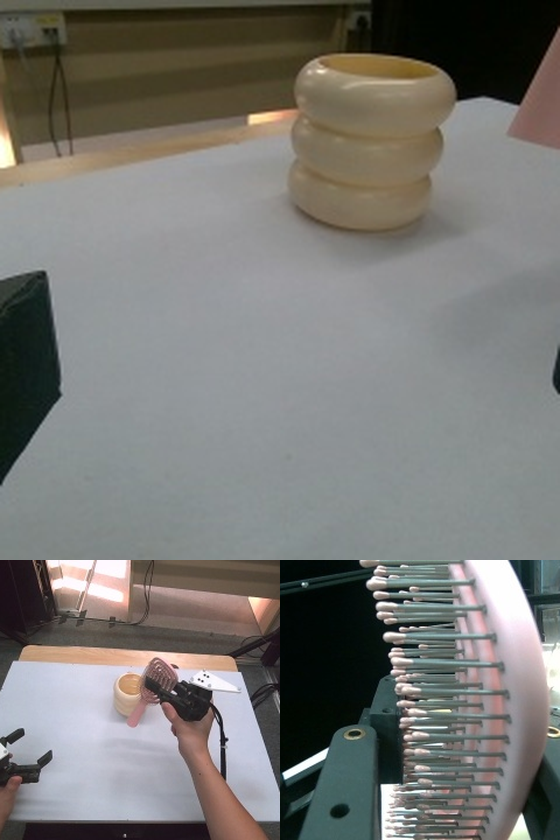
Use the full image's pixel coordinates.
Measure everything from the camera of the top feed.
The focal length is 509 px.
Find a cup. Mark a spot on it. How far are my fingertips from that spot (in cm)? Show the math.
Where the fingertips would meet: pixel (297, 288), depth ~ 11.2 cm
Cup: pixel (369, 141), depth ~ 31.3 cm
Forward = object depth - fingertip depth = 31.3 - 11.2 = 20.1 cm
Right of the fingertips ~ 6.3 cm
Down from the fingertips ~ -8.8 cm
Straight-line distance = sqrt(forward**2 + right**2 + down**2) = sqrt(20.1**2 + 6.3**2 + (-8.8)**2) = 22.8 cm
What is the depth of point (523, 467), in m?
0.19
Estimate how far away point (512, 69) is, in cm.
110.4
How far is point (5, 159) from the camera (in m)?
1.68
